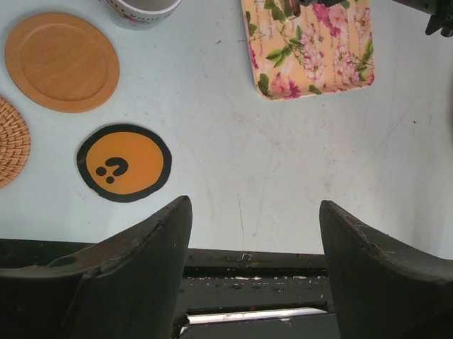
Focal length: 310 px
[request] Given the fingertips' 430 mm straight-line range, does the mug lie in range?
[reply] yes
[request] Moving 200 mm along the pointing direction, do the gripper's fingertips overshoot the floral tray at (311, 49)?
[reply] no
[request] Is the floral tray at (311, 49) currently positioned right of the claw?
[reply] yes
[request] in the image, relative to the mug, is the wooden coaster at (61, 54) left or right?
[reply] left
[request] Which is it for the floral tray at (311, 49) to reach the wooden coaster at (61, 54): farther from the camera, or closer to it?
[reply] closer
